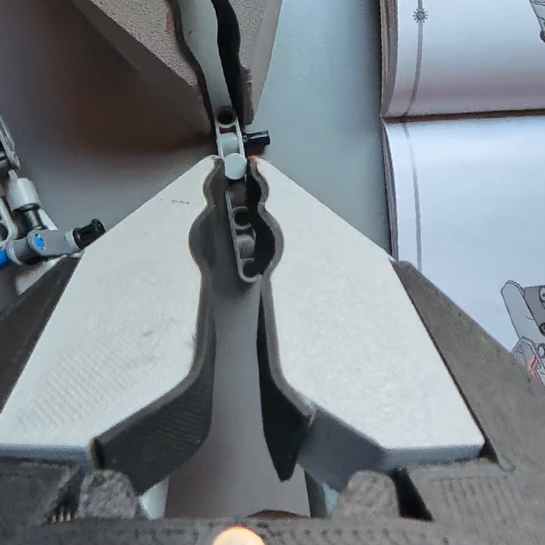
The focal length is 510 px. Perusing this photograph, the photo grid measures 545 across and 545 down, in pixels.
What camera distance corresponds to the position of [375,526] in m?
0.06

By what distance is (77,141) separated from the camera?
157 millimetres

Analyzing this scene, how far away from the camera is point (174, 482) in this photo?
0.539 feet

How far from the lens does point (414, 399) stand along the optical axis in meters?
0.07

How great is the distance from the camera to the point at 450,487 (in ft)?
0.21

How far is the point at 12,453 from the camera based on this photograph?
0.06m
